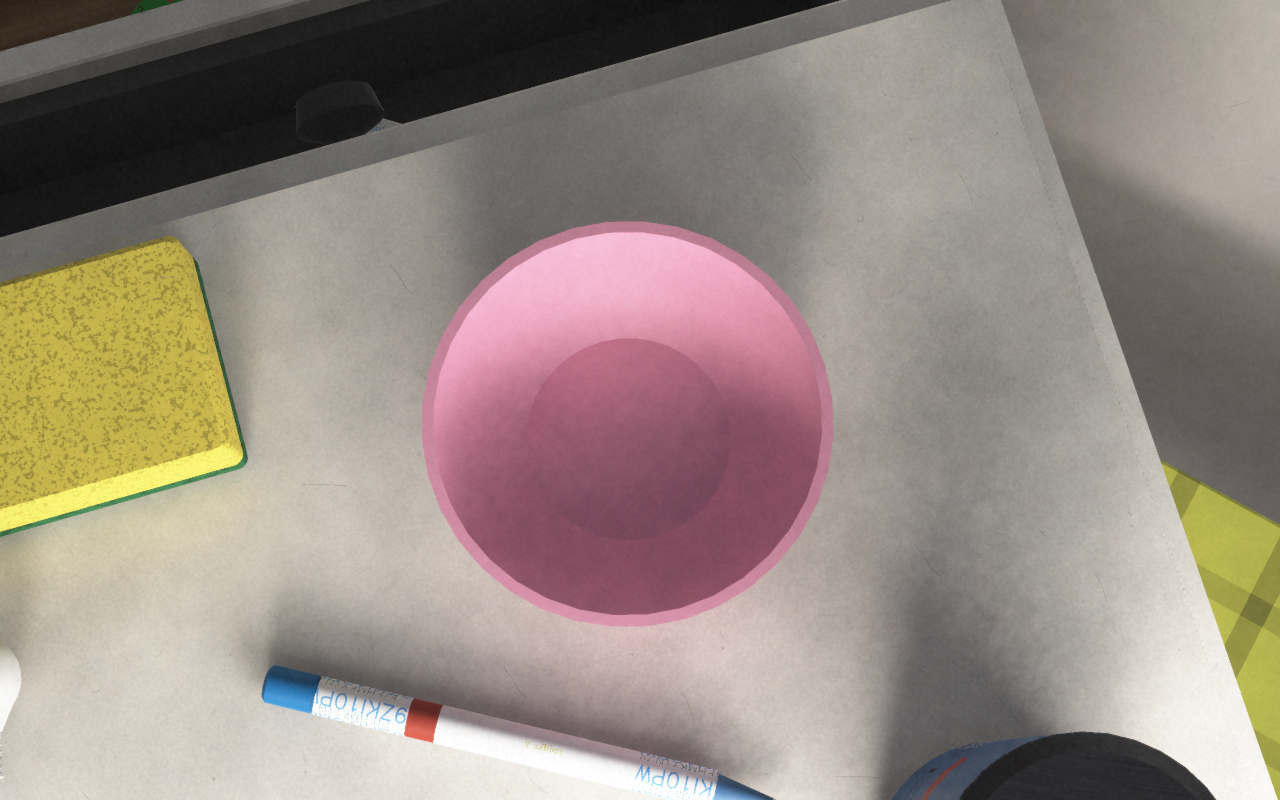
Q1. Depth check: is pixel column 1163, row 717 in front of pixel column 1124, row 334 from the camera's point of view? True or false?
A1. true

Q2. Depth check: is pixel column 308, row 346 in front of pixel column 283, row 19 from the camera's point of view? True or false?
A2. true

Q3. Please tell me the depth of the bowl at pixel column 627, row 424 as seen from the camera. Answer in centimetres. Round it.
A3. 56

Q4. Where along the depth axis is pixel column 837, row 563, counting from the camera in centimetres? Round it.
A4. 56

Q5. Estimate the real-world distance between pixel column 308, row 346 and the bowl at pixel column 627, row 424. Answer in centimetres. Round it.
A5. 9

